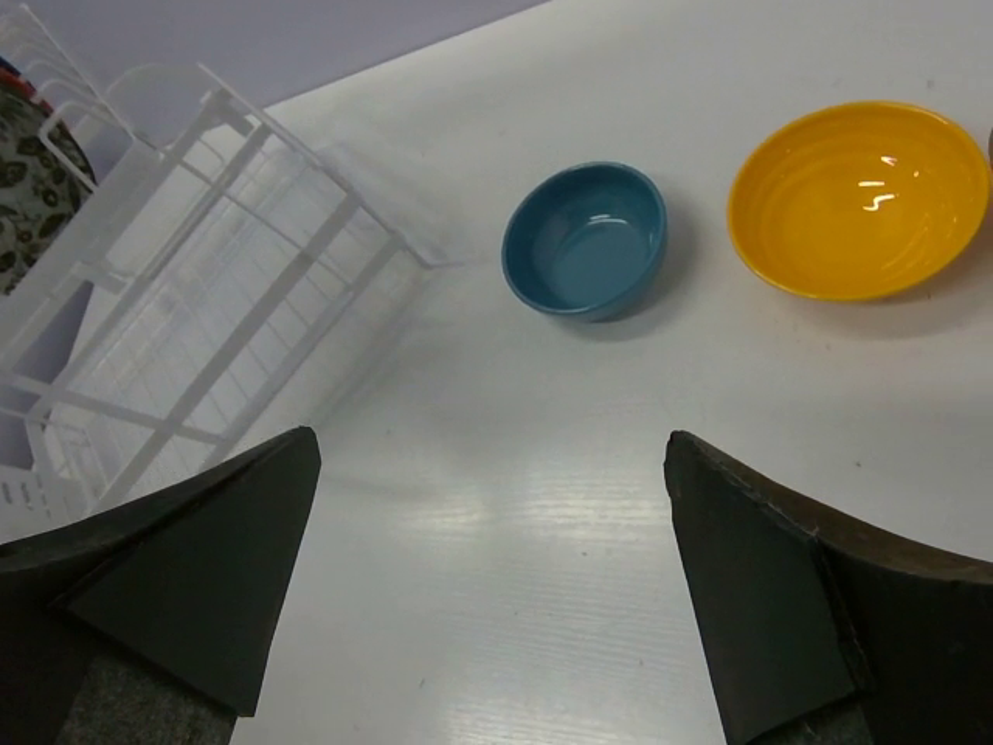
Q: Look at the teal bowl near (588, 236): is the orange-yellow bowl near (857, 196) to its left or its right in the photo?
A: Right
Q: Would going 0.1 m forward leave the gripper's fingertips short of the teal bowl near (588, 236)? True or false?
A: True
